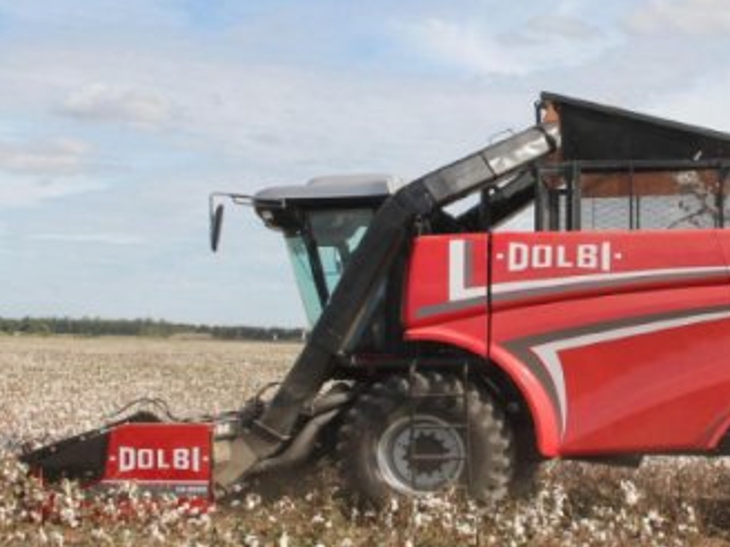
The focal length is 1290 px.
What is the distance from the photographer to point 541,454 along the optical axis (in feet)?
28.2

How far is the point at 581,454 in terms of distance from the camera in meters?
8.51

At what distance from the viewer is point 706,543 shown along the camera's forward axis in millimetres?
7882

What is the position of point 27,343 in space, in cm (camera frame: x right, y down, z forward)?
(-1362, 283, 5330)

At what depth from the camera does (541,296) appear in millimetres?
8510

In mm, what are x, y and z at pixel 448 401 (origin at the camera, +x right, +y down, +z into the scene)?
(560, 856, 8626)

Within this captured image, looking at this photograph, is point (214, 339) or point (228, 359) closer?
point (228, 359)

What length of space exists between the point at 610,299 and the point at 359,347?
1.87m

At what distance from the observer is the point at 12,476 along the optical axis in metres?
9.01

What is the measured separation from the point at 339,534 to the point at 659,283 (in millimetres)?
2636

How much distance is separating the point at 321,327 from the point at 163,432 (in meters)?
1.30

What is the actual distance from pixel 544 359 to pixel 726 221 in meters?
1.67

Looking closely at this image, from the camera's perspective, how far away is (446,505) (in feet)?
26.7

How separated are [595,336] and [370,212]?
2109 mm

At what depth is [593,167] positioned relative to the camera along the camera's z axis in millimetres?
9027

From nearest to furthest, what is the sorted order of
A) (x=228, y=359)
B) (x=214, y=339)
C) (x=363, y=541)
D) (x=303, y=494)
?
(x=363, y=541) < (x=303, y=494) < (x=228, y=359) < (x=214, y=339)

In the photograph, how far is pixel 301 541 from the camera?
797 centimetres

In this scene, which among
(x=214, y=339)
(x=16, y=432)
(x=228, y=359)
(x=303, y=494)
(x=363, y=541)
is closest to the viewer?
(x=363, y=541)

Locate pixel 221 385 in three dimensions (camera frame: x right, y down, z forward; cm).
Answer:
(-255, 200, 2326)

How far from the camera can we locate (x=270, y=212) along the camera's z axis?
9.97 m

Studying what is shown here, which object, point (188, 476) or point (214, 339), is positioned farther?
point (214, 339)

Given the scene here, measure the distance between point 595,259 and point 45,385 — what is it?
15.0 m

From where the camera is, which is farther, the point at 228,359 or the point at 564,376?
the point at 228,359
